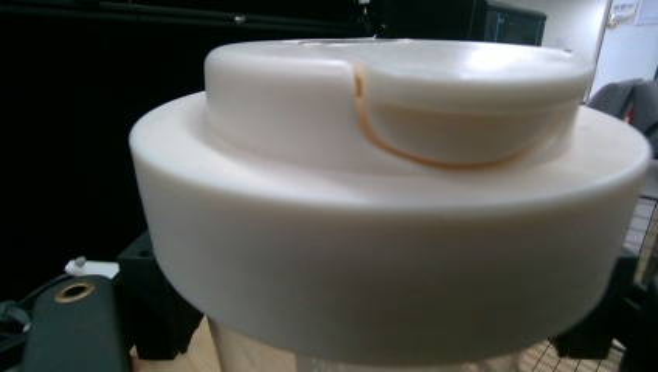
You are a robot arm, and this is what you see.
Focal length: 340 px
How far back from the lens is the spot at pixel column 627, row 107? Answer: About 9.6ft from the camera.
How far back from the lens is the spot at pixel column 273, row 34? Answer: About 3.3ft from the camera.
How far back from the lens is the spot at pixel column 250, row 17? Answer: About 3.1ft from the camera.
How far back from the lens is the spot at pixel column 331, row 22? Answer: About 3.8ft from the camera.
How far back from the lens is the spot at pixel column 601, row 95? Answer: About 9.4ft from the camera.
How far back from the lens is the spot at pixel column 630, row 118? Answer: About 9.7ft from the camera.
Find the real distance, not the image one, between the spot at pixel column 331, row 22 and the spot at pixel column 273, row 34. Answer: approx 0.8ft
At what distance from the camera does the spot at pixel column 438, row 27 appear? Answer: Roughly 4.2ft from the viewpoint.
